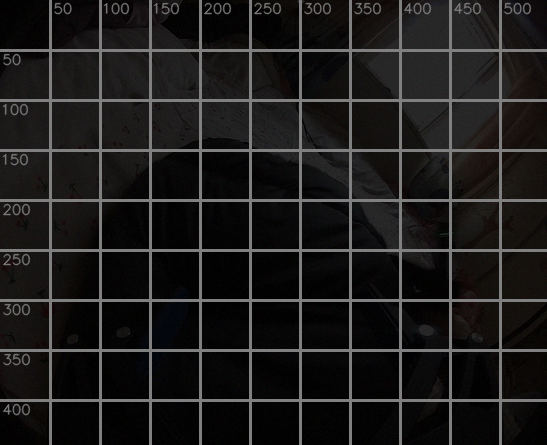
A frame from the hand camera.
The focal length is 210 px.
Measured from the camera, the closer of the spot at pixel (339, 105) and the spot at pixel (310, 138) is the spot at pixel (310, 138).
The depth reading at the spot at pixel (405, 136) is 103.3 centimeters.
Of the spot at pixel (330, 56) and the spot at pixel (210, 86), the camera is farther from the spot at pixel (330, 56).
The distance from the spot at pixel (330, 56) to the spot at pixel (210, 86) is 69.5 centimeters.
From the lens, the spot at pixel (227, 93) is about 47.4 centimeters away.
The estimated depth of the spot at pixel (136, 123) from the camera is 17.9 centimeters.
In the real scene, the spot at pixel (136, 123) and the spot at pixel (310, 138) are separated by 64.3 centimeters, point to point.
